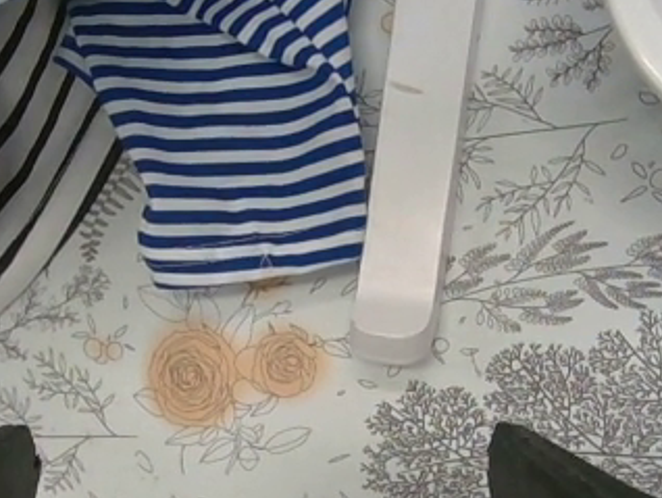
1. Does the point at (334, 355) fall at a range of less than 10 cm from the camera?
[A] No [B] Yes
A
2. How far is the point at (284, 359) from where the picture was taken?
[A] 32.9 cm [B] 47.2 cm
A
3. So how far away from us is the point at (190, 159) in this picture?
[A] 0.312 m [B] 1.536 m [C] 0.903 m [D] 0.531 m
A
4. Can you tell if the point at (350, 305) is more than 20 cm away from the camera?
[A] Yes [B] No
A
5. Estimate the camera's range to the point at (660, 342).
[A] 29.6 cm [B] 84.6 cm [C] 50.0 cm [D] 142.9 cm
A
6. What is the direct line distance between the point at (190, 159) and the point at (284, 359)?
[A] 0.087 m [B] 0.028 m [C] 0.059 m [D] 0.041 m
A
